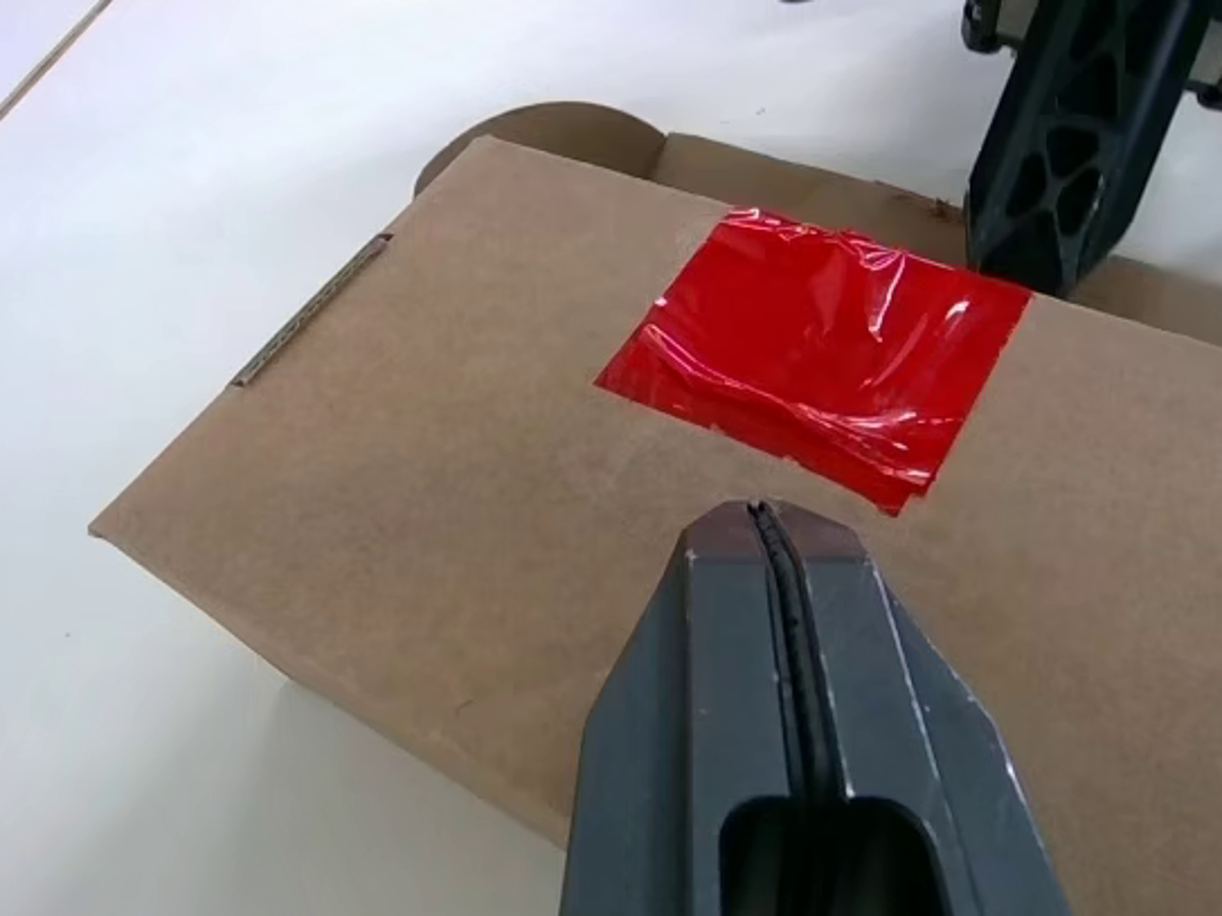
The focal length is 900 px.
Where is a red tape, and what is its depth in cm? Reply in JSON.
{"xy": [820, 352], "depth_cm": 12.0}
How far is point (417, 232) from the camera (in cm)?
14.2
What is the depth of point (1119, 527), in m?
0.101
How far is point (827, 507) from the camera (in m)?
0.107
